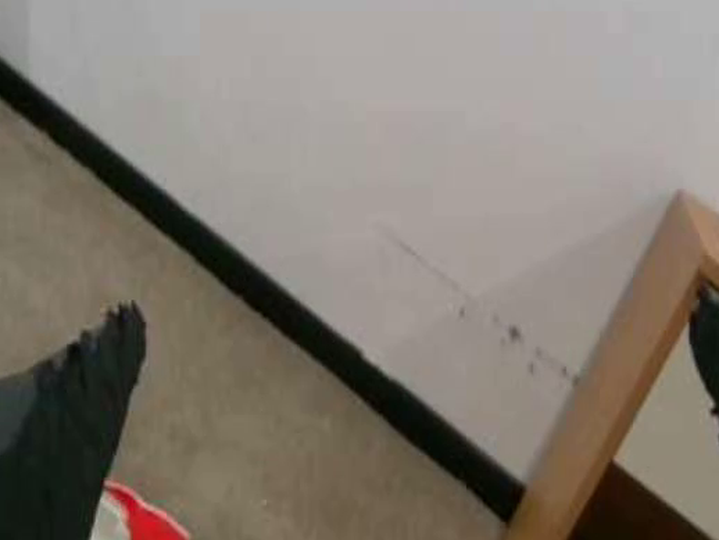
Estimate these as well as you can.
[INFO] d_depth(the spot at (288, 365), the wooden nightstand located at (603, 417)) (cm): 36.2
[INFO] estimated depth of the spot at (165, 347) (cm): 93.2
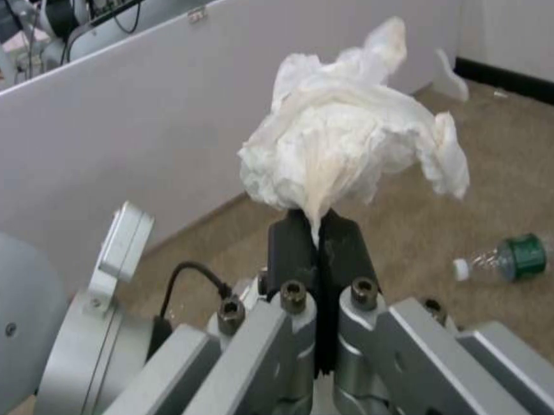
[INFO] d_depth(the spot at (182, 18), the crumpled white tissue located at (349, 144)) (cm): 60.7
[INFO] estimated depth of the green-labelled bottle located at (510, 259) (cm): 57.2
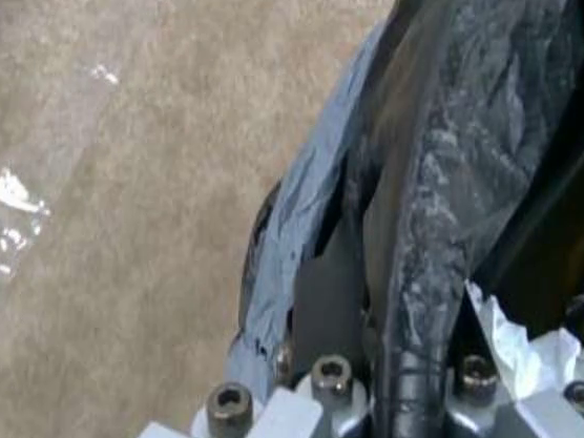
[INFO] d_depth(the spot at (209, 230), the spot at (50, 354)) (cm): 7.6
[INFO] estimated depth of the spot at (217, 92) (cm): 57.1
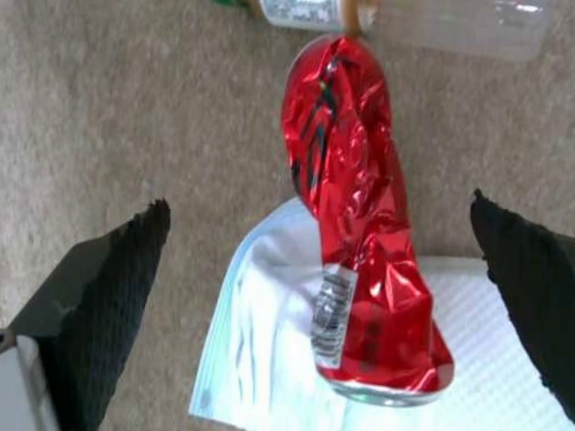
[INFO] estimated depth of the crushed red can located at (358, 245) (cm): 15.4
